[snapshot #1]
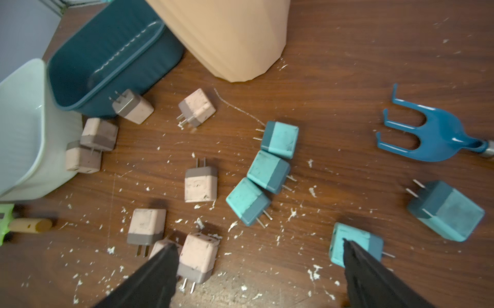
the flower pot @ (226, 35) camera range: 207 mm
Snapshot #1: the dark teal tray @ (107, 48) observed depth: 382 mm
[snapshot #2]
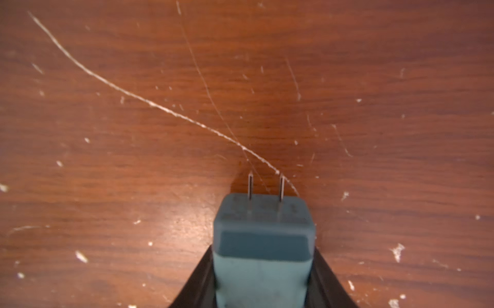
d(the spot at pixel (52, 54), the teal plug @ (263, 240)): 121 mm
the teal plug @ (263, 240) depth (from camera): 67 mm
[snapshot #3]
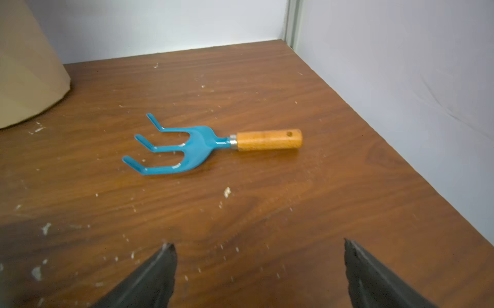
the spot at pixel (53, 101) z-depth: 278 mm
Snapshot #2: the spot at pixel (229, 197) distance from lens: 83 mm
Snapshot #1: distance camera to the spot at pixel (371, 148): 232 mm
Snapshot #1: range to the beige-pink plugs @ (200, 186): 243 mm
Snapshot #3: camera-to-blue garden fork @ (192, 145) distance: 216 mm
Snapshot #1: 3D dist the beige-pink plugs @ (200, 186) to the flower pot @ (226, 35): 184 mm
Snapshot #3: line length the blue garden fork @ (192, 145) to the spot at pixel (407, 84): 311 mm
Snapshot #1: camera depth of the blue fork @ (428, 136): 216 mm
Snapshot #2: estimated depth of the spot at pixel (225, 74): 79 mm
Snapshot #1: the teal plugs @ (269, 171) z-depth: 226 mm
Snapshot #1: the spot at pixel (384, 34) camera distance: 269 mm
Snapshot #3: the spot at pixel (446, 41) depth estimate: 203 mm
